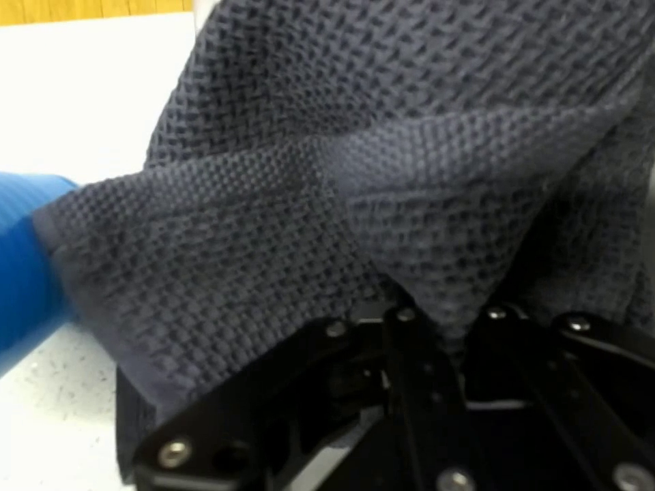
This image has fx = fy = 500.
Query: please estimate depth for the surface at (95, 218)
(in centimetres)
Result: 14.4 centimetres
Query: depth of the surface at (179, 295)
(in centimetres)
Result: 14.7 centimetres
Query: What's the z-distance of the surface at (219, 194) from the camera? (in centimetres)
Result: 14.9 centimetres
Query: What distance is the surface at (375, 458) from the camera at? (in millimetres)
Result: 83 millimetres
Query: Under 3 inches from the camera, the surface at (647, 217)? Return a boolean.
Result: False
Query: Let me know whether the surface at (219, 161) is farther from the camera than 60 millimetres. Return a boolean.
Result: True
